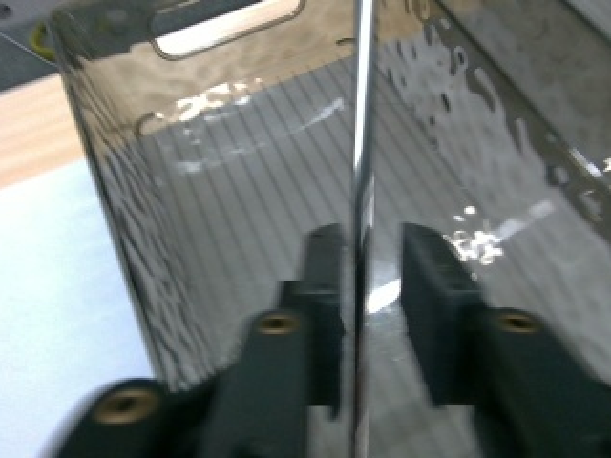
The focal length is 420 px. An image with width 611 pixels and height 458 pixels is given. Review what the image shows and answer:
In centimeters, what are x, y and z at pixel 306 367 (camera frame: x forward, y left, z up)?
(6.2, 0.0, -2.1)

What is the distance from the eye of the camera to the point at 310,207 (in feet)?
0.721

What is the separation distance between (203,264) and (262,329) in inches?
5.78

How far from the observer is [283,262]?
0.208 meters

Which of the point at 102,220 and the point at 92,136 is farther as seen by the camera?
the point at 102,220

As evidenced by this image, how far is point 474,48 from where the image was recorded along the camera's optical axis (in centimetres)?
16.3

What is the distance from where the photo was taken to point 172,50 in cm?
22.8

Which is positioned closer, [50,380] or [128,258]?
[128,258]

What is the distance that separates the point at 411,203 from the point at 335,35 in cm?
12.1

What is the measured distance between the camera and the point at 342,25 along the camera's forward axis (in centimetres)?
25.4

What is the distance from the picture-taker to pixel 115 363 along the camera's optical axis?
0.639ft

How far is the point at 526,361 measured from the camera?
0.060 meters

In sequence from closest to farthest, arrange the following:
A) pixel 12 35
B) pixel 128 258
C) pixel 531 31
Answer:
pixel 128 258
pixel 531 31
pixel 12 35

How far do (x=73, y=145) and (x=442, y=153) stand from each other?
0.725 feet

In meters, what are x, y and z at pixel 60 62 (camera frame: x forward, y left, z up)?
(0.177, 0.100, 0.068)

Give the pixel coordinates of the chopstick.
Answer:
(361, 144)

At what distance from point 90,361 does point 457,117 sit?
0.206 metres

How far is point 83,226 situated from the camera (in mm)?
226
